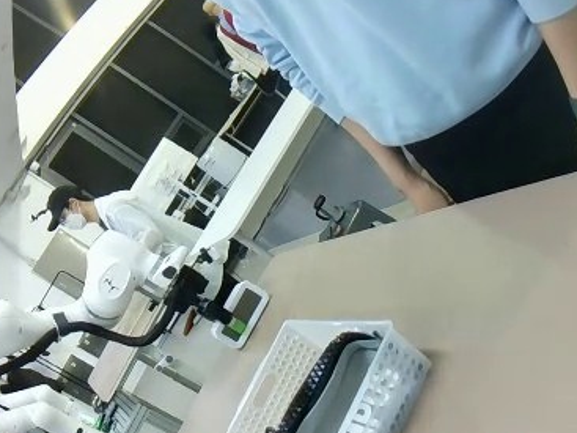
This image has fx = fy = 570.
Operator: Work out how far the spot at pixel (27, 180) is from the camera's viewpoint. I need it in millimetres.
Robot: The spot at pixel (27, 180) lies at roughly 5552 mm from the camera.
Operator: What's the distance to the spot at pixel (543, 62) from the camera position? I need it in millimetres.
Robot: In camera coordinates, the spot at pixel (543, 62) has a depth of 646 mm.
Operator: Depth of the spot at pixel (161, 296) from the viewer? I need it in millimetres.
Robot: Relative to the camera, the spot at pixel (161, 296) sits at a depth of 1101 mm.
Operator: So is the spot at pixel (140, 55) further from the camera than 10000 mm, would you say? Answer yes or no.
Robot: No
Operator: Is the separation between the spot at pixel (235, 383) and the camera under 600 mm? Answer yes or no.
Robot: No
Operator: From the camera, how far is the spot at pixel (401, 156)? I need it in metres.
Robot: Seen from the camera, the spot at pixel (401, 156) lies at a depth of 0.870 m.
